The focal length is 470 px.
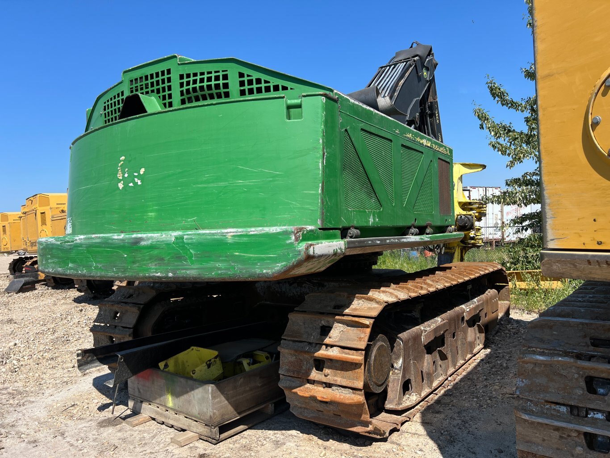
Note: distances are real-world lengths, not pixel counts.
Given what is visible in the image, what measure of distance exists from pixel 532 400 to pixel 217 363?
260 cm

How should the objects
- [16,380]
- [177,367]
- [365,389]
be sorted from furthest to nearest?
1. [16,380]
2. [177,367]
3. [365,389]

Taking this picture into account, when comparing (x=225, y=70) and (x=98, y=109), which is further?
(x=98, y=109)

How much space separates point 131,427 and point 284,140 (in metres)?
2.84

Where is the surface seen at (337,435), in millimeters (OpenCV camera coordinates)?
(262, 1646, 3770)

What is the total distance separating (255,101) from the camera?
309 cm

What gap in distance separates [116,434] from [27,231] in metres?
17.6

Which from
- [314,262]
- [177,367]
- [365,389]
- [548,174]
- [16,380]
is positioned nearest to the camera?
[548,174]

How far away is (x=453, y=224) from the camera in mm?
5723

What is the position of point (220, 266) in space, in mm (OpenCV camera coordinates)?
(-498, 219, 2795)

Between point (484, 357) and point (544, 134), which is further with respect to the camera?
point (484, 357)

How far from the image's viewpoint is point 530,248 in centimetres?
1058

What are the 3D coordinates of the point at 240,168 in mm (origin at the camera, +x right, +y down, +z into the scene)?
(-426, -395, 3094)

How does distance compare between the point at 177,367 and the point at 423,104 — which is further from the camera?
the point at 423,104

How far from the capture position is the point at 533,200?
10867 mm

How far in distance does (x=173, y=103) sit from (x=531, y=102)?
10.5m

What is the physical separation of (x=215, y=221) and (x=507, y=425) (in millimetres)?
2898

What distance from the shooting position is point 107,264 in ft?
10.5

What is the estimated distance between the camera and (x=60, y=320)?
898cm

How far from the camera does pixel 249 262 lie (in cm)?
275

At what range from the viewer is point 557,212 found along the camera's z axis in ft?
6.42

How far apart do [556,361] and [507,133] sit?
10093mm

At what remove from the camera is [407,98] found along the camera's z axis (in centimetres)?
578
